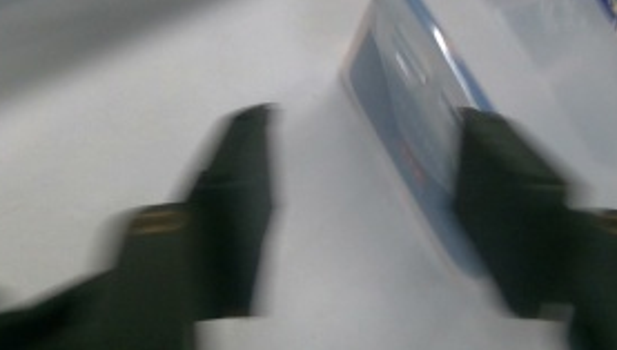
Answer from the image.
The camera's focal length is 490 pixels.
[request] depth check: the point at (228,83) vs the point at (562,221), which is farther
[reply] The point at (228,83)
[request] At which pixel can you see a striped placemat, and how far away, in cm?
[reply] Not in this picture
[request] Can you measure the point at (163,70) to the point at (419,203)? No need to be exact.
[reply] 12 cm
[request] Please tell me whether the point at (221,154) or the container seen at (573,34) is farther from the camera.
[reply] The container seen at (573,34)
